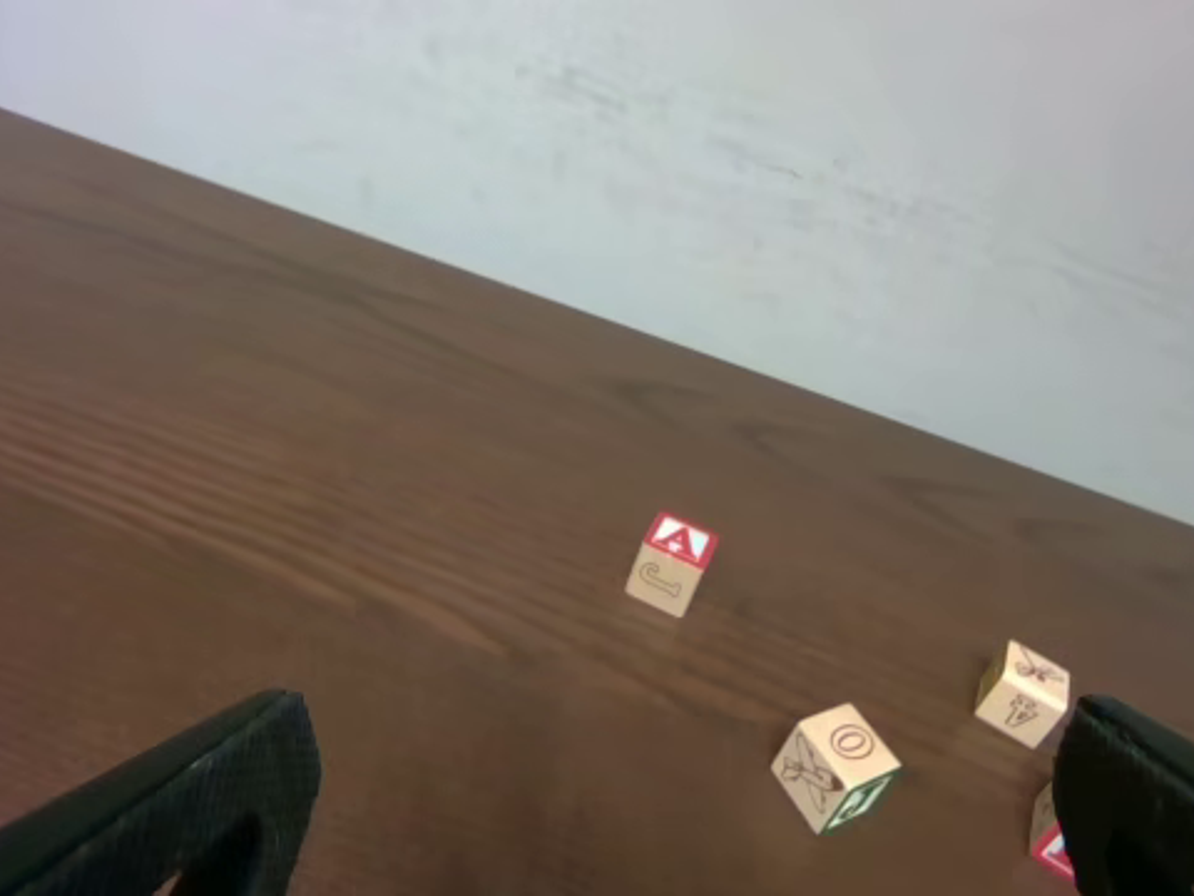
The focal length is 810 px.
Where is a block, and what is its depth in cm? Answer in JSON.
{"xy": [837, 767], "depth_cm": 28.5}
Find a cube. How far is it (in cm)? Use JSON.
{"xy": [677, 546], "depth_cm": 36.2}
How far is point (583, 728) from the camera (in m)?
0.302
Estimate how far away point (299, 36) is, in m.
0.590
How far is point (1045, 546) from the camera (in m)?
0.543
